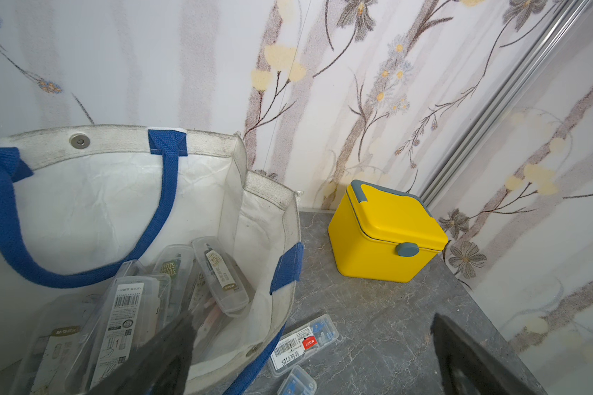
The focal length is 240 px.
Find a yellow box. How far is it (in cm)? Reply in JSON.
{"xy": [388, 236], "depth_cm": 44.5}
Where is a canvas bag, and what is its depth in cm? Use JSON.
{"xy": [76, 205], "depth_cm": 24.5}
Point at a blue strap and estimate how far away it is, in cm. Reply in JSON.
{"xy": [289, 267], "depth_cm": 21.2}
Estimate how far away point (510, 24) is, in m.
0.556
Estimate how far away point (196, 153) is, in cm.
29.8
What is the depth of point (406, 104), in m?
0.596
